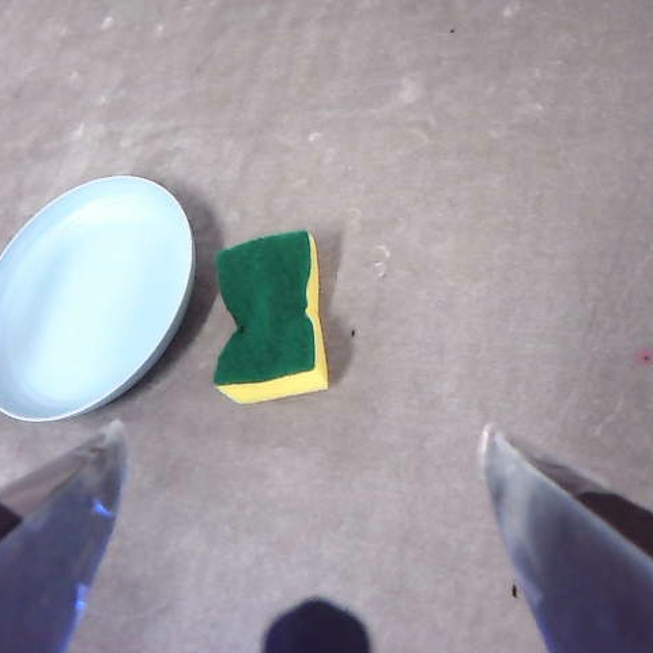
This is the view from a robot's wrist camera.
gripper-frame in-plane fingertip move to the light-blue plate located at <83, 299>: left 173 mm / down 83 mm
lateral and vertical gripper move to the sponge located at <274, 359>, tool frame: left 19 mm / down 75 mm
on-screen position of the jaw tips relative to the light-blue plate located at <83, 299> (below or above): below
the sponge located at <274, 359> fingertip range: 222 mm
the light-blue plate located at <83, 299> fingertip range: 388 mm
